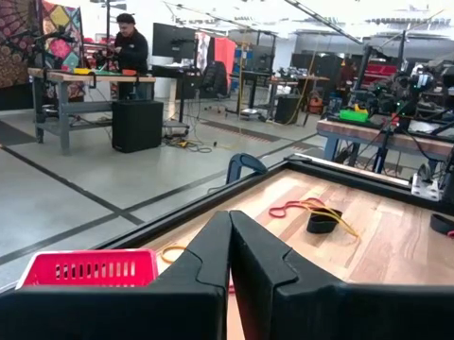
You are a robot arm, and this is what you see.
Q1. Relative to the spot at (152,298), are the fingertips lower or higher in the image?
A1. higher

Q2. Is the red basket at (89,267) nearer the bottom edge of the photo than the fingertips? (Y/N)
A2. Y

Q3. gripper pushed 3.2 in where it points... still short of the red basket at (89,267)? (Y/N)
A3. Y

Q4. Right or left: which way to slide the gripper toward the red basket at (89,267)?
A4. left

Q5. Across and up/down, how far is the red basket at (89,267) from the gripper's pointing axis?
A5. left 4.7 in / down 5.1 in

